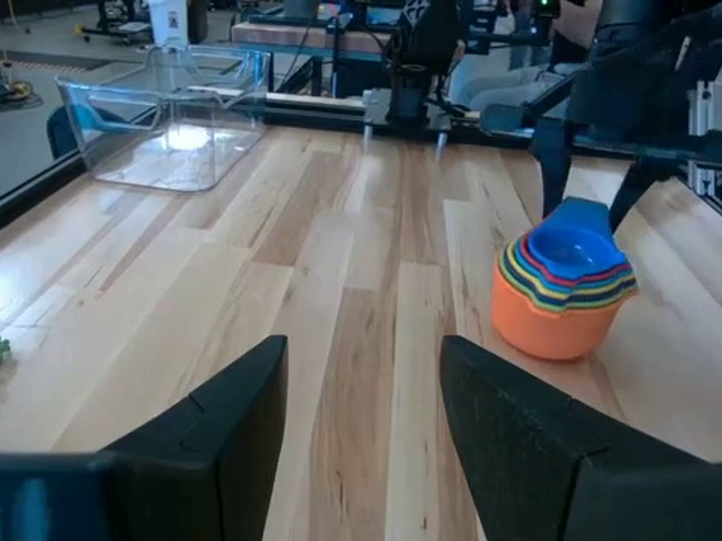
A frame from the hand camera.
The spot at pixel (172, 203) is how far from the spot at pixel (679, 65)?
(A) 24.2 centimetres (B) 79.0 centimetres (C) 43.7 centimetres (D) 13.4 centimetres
(C) 43.7 centimetres
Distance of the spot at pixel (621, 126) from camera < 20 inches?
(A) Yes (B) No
(A) Yes
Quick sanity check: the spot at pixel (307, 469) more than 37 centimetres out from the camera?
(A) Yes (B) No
(B) No
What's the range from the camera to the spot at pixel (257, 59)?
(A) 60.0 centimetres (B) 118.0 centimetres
(A) 60.0 centimetres
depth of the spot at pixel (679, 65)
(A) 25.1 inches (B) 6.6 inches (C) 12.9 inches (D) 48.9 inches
(C) 12.9 inches
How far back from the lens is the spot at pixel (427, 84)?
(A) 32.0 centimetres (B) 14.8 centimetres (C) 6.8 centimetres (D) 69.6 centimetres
(D) 69.6 centimetres
